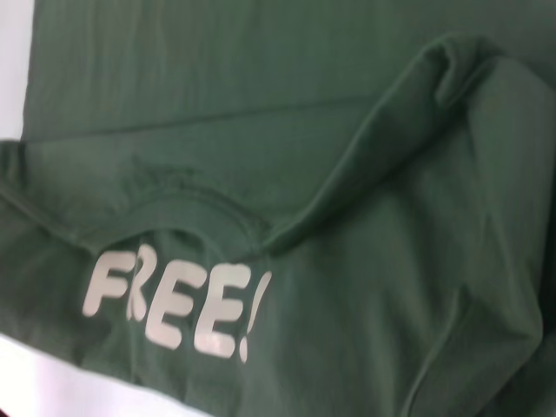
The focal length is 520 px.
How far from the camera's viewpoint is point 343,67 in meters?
0.283

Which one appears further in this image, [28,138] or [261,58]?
[28,138]

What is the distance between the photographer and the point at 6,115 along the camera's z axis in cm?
55.7

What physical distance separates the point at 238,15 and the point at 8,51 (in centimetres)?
35.3

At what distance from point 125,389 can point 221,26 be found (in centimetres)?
26.4

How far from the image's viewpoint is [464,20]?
0.244 m

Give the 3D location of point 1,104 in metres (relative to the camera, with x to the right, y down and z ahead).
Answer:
(-0.302, -0.113, 0.568)

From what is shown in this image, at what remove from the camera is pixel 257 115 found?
1.057ft

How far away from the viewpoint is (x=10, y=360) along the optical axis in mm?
510

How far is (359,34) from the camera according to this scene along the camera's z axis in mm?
279

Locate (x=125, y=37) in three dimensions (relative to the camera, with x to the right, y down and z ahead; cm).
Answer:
(-12.6, -13.8, 42.4)

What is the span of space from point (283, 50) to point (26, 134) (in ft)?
1.064

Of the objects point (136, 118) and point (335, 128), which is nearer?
point (335, 128)

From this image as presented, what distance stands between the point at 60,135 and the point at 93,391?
0.223 m

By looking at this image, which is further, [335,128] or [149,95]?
[149,95]

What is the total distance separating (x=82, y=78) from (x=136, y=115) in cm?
9.7

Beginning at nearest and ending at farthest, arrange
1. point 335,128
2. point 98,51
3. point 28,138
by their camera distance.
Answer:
point 335,128 < point 98,51 < point 28,138

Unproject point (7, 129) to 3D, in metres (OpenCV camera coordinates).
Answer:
(-0.286, -0.083, 0.551)

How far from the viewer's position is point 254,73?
326 millimetres

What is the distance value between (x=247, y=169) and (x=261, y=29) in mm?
86

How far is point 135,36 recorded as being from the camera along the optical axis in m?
0.414

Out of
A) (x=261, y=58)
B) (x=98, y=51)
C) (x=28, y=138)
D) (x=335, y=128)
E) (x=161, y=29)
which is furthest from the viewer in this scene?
(x=28, y=138)

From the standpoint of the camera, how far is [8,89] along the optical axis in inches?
22.00
